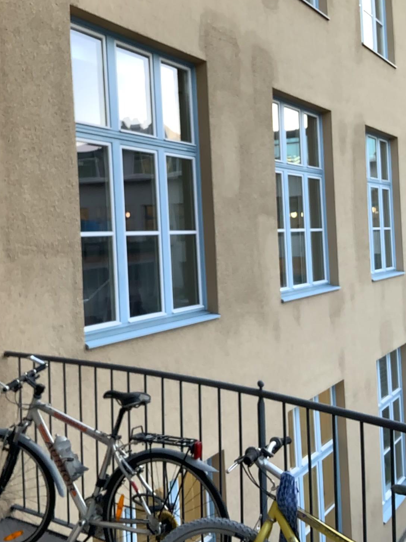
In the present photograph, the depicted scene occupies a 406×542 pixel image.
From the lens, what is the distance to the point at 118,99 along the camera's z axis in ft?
16.1

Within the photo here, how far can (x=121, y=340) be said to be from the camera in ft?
16.1

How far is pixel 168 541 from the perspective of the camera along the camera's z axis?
2502 millimetres

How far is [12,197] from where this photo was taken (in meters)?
3.83

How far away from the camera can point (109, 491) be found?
10.2ft

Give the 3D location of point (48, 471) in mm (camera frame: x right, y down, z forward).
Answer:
(-845, 1090, 3313)

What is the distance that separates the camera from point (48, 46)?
4112 millimetres

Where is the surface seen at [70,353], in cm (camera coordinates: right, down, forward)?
(-94, 59, 425)

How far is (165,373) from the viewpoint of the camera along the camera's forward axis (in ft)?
9.12

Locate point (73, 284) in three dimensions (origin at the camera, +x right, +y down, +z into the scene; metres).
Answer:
(-0.94, 0.09, 4.32)

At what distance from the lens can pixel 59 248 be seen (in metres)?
4.23

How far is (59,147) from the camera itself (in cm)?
420

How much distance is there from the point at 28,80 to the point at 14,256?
1.20 metres
